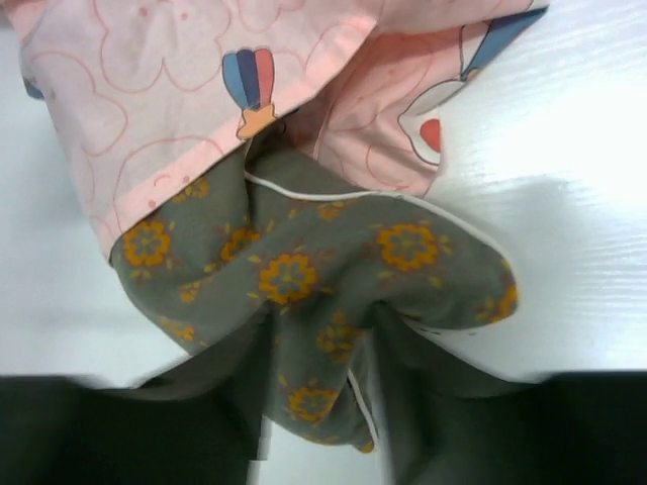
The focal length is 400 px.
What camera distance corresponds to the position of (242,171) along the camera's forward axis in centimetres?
18.2

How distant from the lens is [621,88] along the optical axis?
0.175 metres

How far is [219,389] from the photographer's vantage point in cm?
6.9

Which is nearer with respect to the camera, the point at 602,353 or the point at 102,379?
the point at 602,353

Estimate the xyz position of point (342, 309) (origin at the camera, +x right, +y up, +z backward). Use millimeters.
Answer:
(5, -24, -146)

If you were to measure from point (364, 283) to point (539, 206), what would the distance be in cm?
10.9

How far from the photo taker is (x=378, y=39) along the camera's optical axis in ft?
0.656

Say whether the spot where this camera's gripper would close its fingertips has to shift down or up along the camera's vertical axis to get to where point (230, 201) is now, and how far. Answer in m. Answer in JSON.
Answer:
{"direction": "up", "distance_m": 0.043}

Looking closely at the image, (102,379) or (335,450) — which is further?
(102,379)

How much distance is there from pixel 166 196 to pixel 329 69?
0.094 metres

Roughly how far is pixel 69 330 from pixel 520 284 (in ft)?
1.358

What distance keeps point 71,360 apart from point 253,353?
403 mm

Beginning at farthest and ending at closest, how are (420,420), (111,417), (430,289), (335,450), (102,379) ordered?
(102,379) > (335,450) > (430,289) > (420,420) > (111,417)

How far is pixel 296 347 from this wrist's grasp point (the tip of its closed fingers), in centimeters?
1.9

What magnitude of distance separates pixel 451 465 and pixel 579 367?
0.578 ft

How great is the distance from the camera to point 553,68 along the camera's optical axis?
18.5cm

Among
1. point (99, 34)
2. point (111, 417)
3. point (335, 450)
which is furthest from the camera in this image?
point (335, 450)

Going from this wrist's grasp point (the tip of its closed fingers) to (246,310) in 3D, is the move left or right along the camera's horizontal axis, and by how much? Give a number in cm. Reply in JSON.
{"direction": "left", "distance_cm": 3.0}

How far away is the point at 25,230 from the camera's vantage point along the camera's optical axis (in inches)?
16.16

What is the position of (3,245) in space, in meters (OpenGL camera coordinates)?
(-0.360, 0.000, -0.435)

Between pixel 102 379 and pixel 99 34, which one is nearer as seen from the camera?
pixel 99 34

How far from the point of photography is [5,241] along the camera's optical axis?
432 millimetres

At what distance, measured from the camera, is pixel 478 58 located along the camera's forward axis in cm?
19.7

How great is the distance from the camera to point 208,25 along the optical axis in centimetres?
19.6

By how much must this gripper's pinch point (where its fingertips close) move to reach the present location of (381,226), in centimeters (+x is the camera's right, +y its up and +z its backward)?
(2.2, 3.0, -0.1)

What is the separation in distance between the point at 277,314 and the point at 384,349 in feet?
0.182

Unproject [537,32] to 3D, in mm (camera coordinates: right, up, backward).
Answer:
(99, 101, -186)
